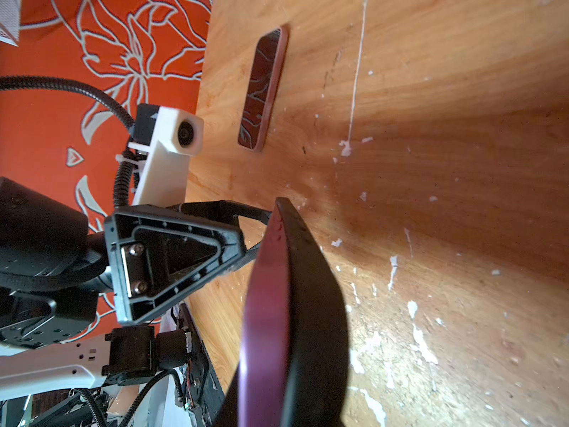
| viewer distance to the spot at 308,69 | 10.3in |
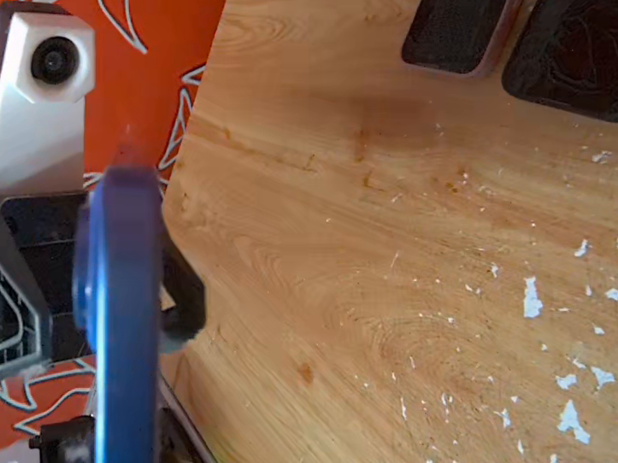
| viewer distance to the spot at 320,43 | 21.2in |
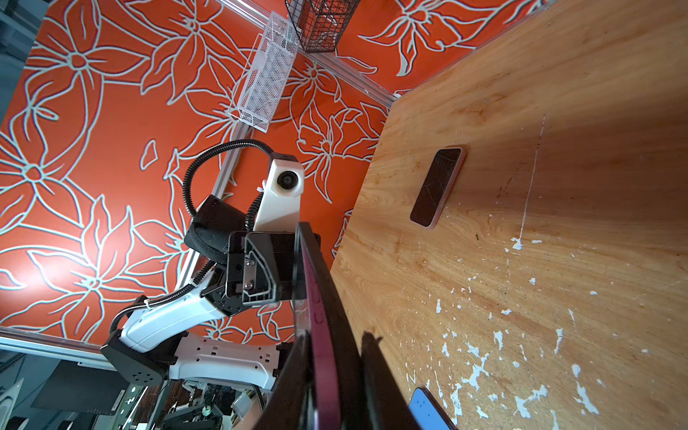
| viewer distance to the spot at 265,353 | 19.8in |
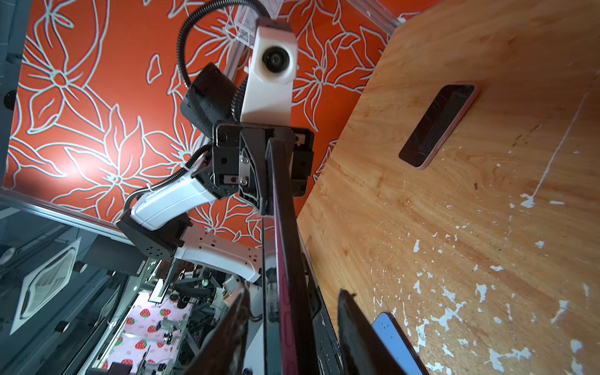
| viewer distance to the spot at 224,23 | 25.3in |
